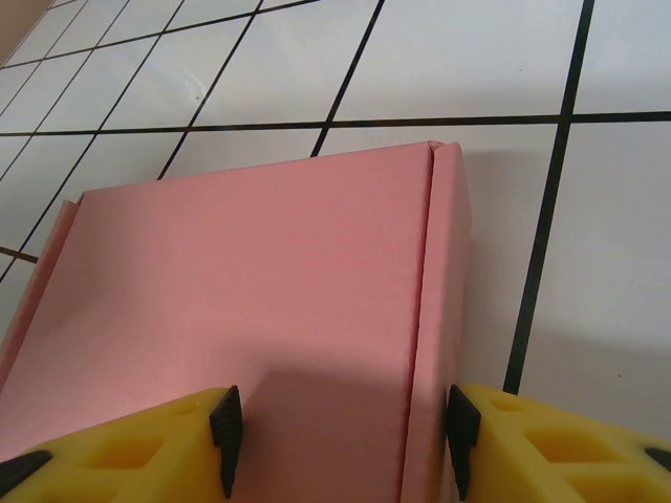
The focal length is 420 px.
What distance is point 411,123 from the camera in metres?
0.173

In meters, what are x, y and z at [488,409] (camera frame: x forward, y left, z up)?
(0.076, -0.028, -0.028)

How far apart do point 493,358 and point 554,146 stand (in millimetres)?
77

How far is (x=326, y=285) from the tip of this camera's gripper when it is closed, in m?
0.029

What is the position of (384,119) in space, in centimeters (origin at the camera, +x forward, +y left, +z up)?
(18.1, -2.1, 6.0)

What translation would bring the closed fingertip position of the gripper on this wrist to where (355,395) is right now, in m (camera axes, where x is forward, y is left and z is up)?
(-0.003, -0.002, 0.004)

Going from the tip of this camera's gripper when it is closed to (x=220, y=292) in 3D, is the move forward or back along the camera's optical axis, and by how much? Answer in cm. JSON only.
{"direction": "forward", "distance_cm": 2.4}

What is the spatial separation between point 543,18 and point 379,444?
178mm

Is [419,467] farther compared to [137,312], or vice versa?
[137,312]

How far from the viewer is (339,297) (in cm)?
10.1

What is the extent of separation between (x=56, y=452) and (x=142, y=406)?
0.166 ft

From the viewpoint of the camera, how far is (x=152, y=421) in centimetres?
7.3

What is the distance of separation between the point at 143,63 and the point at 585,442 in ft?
1.202

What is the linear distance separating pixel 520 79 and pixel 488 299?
0.301 ft

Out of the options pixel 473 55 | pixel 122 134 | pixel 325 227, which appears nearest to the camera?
pixel 325 227

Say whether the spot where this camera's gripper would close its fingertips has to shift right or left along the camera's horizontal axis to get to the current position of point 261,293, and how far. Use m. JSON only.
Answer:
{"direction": "left", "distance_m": 0.022}

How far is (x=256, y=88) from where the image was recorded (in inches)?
9.26

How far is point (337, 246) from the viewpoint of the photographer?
0.107 metres

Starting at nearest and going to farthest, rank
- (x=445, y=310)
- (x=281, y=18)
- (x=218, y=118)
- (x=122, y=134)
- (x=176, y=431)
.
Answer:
1. (x=176, y=431)
2. (x=445, y=310)
3. (x=218, y=118)
4. (x=281, y=18)
5. (x=122, y=134)

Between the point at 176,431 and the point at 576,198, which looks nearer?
the point at 176,431

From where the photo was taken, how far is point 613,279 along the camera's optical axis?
4.54 inches

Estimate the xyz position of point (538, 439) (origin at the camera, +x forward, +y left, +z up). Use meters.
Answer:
(0.069, -0.034, -0.031)

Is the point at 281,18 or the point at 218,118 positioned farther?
the point at 281,18

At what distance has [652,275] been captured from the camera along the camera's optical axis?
0.367 ft

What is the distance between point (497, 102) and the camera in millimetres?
160

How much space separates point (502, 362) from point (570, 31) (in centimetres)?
13.3

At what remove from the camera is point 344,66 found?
21.0cm
